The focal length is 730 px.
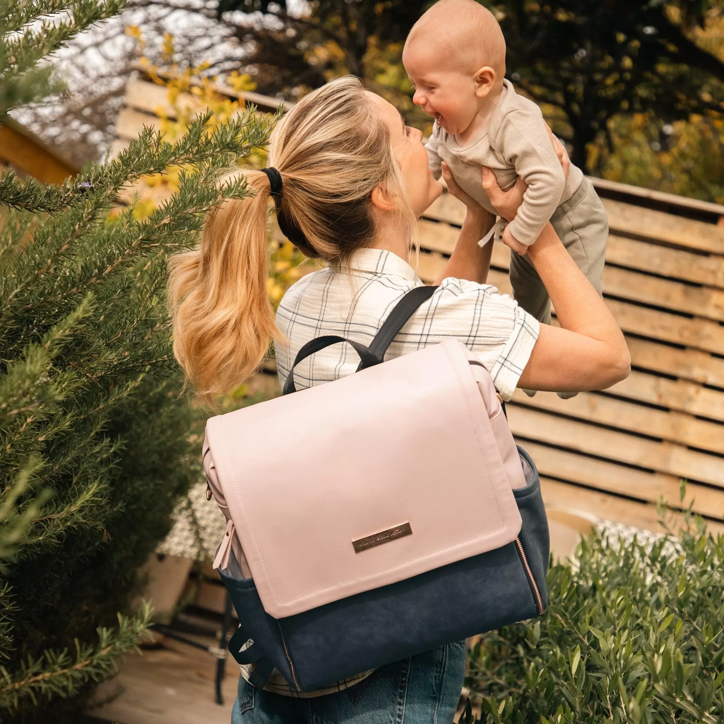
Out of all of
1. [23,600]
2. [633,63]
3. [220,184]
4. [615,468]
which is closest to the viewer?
[220,184]

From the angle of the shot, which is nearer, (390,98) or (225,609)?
(225,609)

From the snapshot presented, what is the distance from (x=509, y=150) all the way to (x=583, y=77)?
15.4 feet

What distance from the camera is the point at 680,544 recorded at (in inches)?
71.1

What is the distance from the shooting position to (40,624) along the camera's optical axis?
5.82ft

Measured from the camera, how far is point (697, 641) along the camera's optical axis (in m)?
1.24

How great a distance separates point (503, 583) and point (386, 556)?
17cm

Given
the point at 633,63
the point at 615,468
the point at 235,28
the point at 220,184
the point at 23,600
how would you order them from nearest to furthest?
the point at 220,184 < the point at 23,600 < the point at 615,468 < the point at 633,63 < the point at 235,28

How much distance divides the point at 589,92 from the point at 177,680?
4696 mm

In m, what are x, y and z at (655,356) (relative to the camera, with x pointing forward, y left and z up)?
(3.85, -1.54, 0.03)

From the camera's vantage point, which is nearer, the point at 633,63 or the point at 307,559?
the point at 307,559

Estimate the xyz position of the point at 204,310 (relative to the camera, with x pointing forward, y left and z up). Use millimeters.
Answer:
(1241, 266, 87)

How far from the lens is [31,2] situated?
38.1 inches

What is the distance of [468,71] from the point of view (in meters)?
1.48

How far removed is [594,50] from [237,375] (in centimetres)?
466

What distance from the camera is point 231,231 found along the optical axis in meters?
1.24

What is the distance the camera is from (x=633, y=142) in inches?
282

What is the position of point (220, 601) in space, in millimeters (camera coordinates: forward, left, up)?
(3674, 708, -1202)

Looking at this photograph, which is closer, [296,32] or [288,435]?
[288,435]

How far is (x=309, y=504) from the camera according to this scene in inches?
40.5

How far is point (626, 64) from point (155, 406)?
5289 millimetres

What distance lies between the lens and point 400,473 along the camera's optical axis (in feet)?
3.34

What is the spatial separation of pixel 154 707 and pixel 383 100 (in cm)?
221
